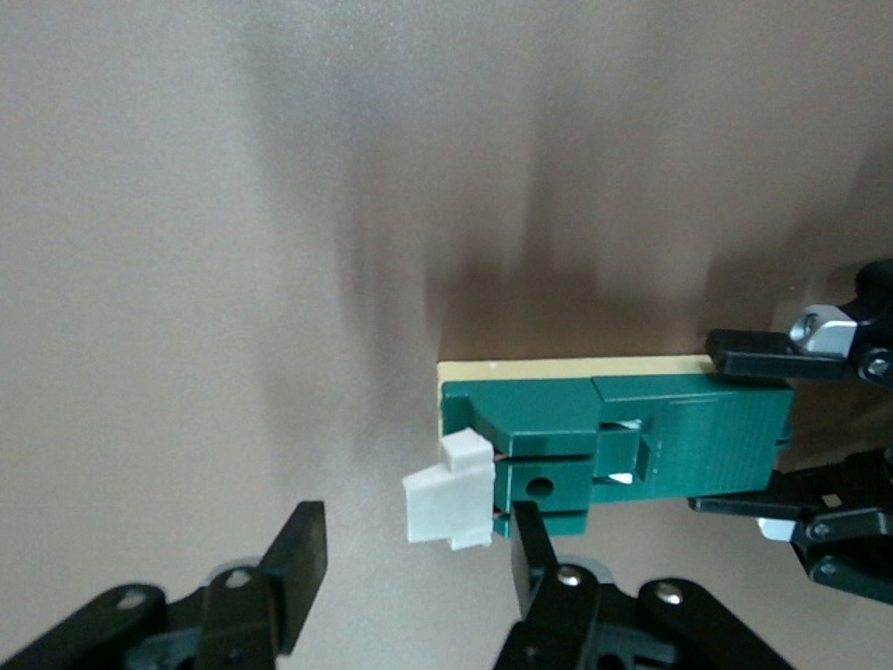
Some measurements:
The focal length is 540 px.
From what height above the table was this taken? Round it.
The camera is 18 centimeters above the table.
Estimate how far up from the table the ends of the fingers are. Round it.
The tool tip's height over the table is 5 centimeters.
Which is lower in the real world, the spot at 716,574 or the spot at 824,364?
Of the spot at 716,574 and the spot at 824,364, the spot at 716,574 is lower.
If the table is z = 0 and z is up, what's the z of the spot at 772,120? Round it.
Measured up from the table, the spot at 772,120 is at 0 centimeters.
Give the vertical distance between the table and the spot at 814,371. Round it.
Measured up from the table, the spot at 814,371 is at 3 centimeters.
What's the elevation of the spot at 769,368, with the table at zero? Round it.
The spot at 769,368 is 3 centimeters above the table.
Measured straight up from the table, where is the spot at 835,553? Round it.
Relative to the table, the height of the spot at 835,553 is 4 centimeters.
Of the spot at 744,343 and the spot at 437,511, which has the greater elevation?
Of the spot at 744,343 and the spot at 437,511, the spot at 437,511 is higher.
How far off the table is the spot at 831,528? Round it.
The spot at 831,528 is 4 centimeters above the table.
